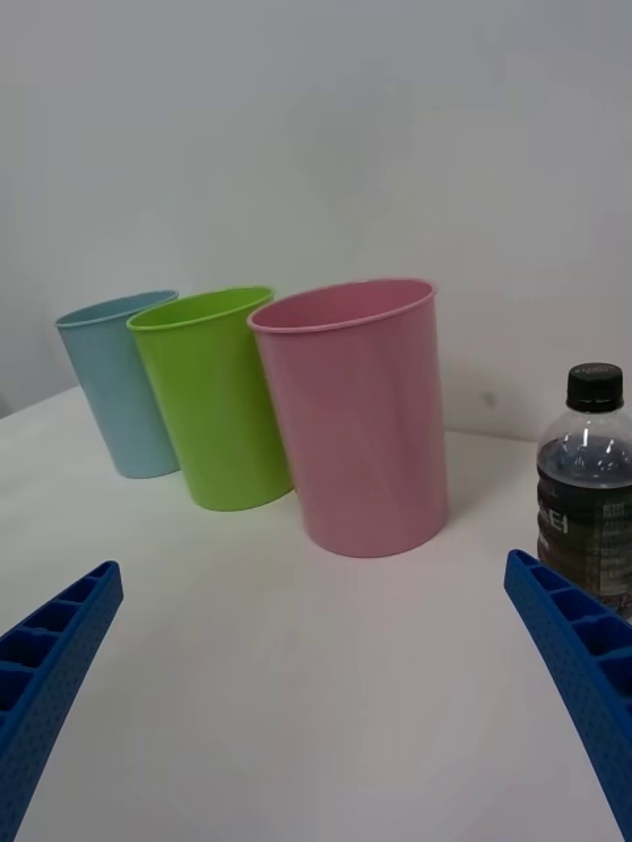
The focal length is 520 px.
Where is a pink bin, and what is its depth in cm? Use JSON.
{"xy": [357, 415], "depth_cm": 41.8}
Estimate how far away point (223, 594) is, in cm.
47.1
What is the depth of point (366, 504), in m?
0.456
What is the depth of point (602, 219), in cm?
47.7
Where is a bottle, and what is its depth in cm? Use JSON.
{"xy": [590, 490], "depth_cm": 31.8}
